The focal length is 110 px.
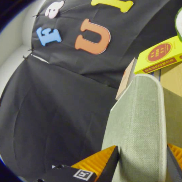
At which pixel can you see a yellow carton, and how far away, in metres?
(162, 55), 0.351 metres

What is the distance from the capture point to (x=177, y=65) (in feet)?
1.06

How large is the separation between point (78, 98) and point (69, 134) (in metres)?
0.39

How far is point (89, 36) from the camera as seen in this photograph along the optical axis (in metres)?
0.81

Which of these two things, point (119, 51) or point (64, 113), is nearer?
point (119, 51)

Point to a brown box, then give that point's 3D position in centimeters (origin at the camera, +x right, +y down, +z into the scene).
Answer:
[126, 79], at (19.1, -7.5, 57.4)

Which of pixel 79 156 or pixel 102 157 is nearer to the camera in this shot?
pixel 102 157

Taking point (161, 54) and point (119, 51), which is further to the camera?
point (119, 51)

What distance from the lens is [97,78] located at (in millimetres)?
1109

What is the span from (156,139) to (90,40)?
92.2 cm

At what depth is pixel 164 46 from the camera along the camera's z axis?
36.4cm

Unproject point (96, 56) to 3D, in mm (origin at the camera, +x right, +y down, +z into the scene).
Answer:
(22, -344, 928)

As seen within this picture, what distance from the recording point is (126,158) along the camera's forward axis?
10.1 centimetres

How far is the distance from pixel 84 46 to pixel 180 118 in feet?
3.13

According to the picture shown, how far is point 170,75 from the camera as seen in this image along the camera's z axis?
0.34 meters

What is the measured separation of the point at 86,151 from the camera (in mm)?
850

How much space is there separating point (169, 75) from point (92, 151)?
91.0 centimetres

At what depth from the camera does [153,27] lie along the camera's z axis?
1.626ft

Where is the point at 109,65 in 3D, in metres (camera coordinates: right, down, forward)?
(0.149, -0.253, 0.936)
